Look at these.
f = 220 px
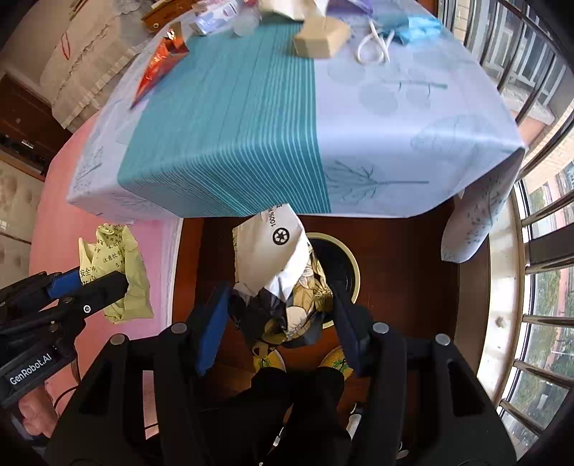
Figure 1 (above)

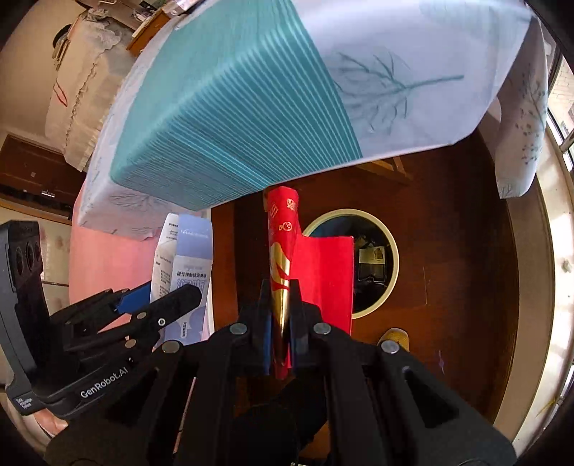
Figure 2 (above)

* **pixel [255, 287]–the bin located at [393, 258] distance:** 22 inches.
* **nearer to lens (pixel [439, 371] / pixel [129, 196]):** Pixel [129, 196].
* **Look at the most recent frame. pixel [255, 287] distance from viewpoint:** 33 inches.
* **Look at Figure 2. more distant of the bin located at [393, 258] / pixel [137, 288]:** The bin located at [393, 258].
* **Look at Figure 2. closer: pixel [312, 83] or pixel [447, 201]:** Pixel [312, 83].
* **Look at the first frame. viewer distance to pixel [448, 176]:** 6 inches.
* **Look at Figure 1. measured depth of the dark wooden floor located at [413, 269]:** 26 inches.
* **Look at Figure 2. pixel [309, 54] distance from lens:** 4 inches.
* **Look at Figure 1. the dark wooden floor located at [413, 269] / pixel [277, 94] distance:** 28 inches.
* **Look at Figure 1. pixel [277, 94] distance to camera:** 6 inches.
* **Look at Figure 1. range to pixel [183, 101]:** 8 inches.
